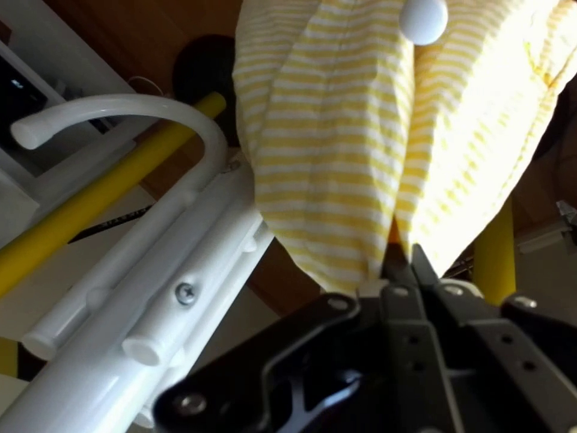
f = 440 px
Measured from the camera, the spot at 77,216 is 93.7 cm away.
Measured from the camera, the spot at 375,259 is 15.4 cm away.
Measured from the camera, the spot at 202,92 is 142.4 cm away.
